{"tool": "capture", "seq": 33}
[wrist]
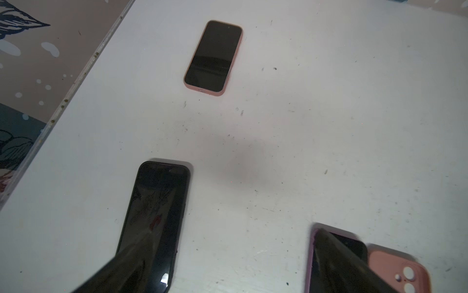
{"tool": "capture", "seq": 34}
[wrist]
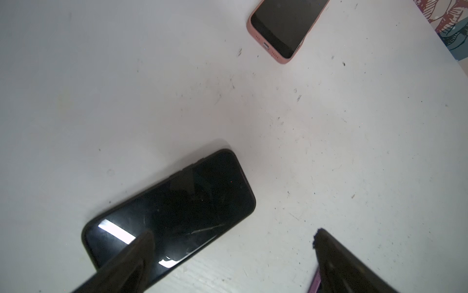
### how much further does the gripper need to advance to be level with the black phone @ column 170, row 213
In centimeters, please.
5 cm.

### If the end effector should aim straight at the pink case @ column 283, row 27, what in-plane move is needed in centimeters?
Right: 7 cm, then up: 12 cm.

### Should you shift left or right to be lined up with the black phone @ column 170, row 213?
Left.

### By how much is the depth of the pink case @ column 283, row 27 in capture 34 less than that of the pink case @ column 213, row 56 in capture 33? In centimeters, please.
8 cm.

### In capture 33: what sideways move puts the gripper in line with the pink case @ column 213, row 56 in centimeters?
Left: 3 cm.

